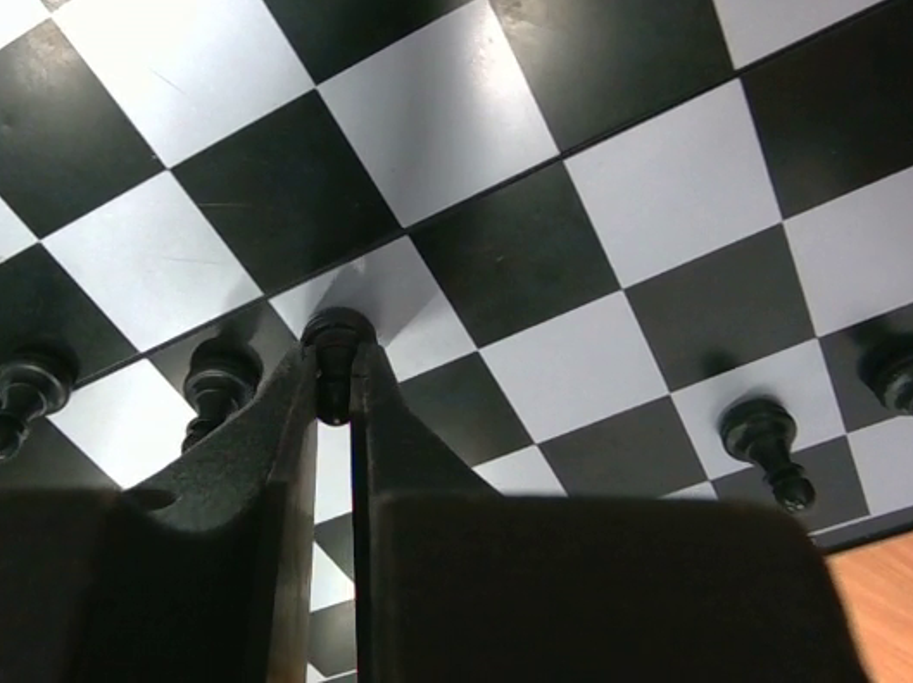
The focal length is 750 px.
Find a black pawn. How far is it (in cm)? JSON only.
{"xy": [760, 428], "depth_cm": 16.0}
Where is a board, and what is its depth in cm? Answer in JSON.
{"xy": [603, 112], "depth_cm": 12.8}
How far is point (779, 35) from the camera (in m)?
0.120
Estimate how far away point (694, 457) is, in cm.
17.2
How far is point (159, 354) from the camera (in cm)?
15.8
